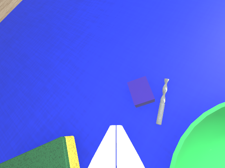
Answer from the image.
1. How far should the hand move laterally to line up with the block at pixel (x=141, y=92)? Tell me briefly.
3.1 cm right or so.
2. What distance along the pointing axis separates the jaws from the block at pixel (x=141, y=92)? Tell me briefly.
Approximately 1.2 cm.
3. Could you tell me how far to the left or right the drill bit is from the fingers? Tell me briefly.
Should be 5.7 cm right.
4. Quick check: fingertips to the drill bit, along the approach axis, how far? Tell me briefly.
Around 0.6 cm forward.
